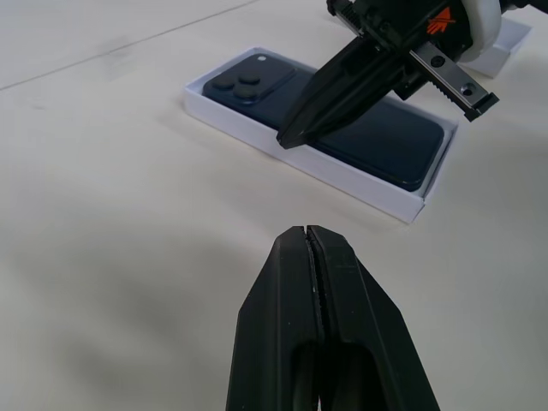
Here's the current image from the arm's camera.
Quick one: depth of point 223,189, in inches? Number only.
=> 8
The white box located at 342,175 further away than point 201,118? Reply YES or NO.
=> NO
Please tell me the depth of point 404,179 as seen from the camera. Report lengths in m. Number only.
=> 0.19
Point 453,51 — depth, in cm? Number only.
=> 16
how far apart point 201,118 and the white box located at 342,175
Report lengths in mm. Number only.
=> 108
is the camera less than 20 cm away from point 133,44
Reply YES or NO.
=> NO
